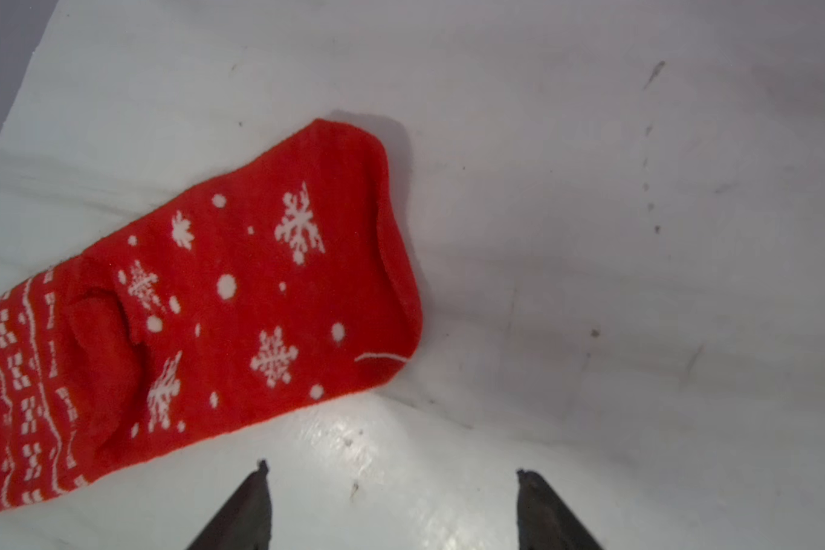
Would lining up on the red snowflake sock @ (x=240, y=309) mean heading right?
No
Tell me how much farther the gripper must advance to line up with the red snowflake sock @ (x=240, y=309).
1.8 inches
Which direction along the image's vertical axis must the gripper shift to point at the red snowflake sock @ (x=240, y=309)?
Up
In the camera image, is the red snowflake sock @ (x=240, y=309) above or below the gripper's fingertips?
Above
